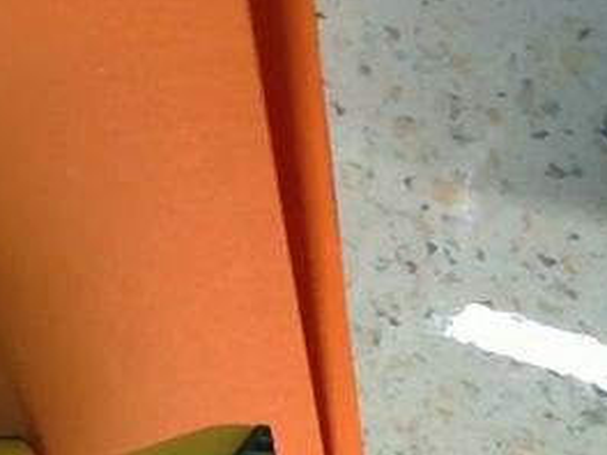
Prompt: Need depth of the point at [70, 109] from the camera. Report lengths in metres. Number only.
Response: 0.144

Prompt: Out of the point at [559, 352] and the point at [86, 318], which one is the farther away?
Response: point at [86, 318]

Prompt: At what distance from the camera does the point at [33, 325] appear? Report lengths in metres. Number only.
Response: 0.165

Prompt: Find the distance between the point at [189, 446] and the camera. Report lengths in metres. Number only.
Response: 0.088

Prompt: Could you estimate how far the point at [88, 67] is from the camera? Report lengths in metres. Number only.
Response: 0.140

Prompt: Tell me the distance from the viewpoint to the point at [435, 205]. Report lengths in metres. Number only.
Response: 0.121

